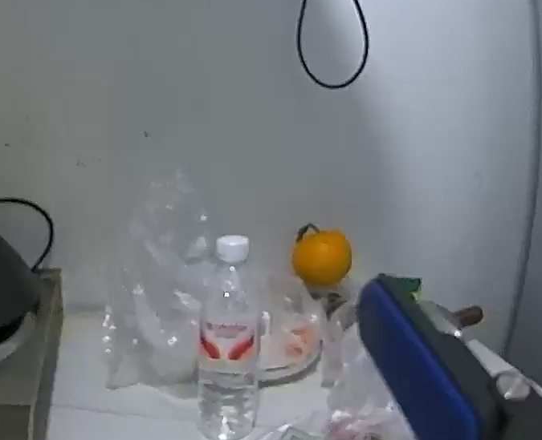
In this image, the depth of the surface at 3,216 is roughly 71 cm.
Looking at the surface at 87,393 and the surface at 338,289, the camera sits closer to the surface at 87,393.
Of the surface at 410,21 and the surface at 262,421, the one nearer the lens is the surface at 262,421.
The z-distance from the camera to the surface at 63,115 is 70 cm.
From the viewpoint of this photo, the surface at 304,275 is 78 cm away.
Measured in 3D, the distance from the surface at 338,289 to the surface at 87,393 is 46 cm.
